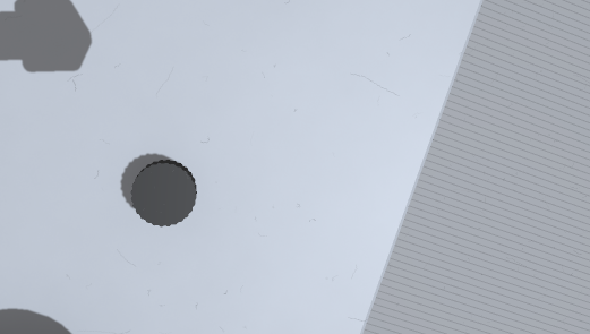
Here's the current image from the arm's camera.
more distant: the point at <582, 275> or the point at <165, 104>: The point at <582, 275>
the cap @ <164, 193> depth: 39.5cm
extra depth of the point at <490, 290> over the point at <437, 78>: 101.8cm
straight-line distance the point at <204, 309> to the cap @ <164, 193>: 6.9cm
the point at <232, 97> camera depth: 41.0cm
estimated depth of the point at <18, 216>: 40.5cm
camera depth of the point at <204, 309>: 42.1cm
